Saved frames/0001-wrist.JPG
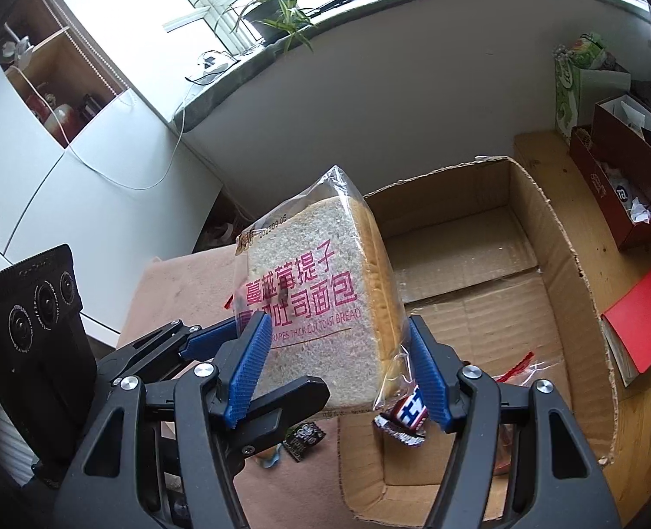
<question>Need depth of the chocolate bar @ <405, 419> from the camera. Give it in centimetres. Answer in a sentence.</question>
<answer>Looking through the camera, the chocolate bar @ <405, 419> is about 16.1 cm away.</answer>
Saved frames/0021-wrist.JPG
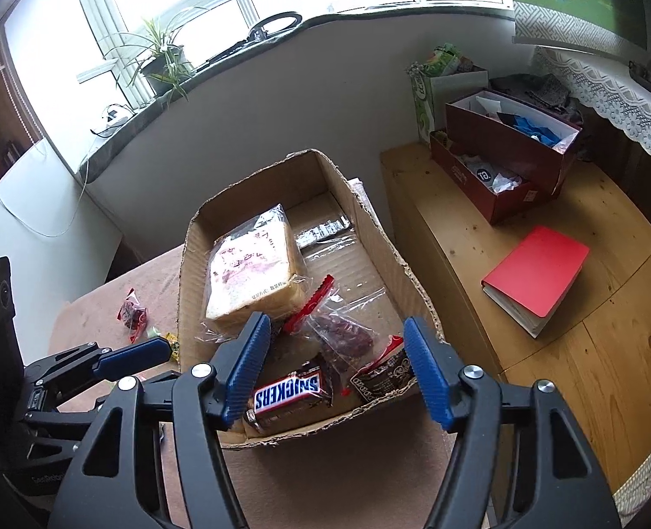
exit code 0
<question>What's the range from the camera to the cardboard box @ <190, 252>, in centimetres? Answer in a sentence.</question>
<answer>From the viewpoint of this photo, the cardboard box @ <190, 252> is 25.5 cm away.</answer>
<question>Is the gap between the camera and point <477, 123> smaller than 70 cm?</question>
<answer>Yes.</answer>
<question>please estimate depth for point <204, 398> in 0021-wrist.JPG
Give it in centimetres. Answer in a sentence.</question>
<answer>Seen from the camera, point <204, 398> in 0021-wrist.JPG lies at a depth of 6.8 cm.</answer>
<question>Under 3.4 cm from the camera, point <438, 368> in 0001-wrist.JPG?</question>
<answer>No.</answer>
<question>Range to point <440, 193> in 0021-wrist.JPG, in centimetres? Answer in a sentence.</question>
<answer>Point <440, 193> in 0021-wrist.JPG has a depth from the camera of 60.0 cm.</answer>
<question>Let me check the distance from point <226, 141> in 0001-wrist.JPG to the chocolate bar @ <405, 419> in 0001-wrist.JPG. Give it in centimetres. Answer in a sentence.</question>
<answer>The estimated distance from the chocolate bar @ <405, 419> in 0001-wrist.JPG to point <226, 141> in 0001-wrist.JPG is 83.1 cm.</answer>
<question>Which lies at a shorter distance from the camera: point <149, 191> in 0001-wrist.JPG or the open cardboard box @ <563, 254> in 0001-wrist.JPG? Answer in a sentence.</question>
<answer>Between point <149, 191> in 0001-wrist.JPG and the open cardboard box @ <563, 254> in 0001-wrist.JPG, the one closer to the camera is the open cardboard box @ <563, 254> in 0001-wrist.JPG.</answer>
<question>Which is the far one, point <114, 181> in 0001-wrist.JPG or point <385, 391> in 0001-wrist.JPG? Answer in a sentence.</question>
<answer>Of point <114, 181> in 0001-wrist.JPG and point <385, 391> in 0001-wrist.JPG, the more remote from the camera is point <114, 181> in 0001-wrist.JPG.</answer>
